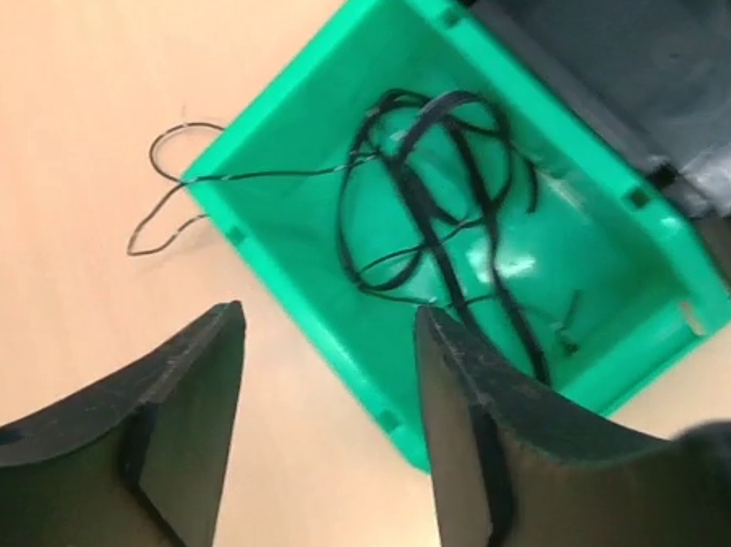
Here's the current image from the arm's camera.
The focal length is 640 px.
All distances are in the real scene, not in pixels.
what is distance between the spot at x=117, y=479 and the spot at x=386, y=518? About 25.6 centimetres.
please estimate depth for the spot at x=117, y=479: About 7.2 centimetres.
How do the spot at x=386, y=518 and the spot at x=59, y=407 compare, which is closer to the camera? The spot at x=59, y=407.
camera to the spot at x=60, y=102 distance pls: About 35.8 centimetres.
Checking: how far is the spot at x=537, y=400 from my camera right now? About 8.9 centimetres.
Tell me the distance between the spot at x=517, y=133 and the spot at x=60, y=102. About 26.4 centimetres.
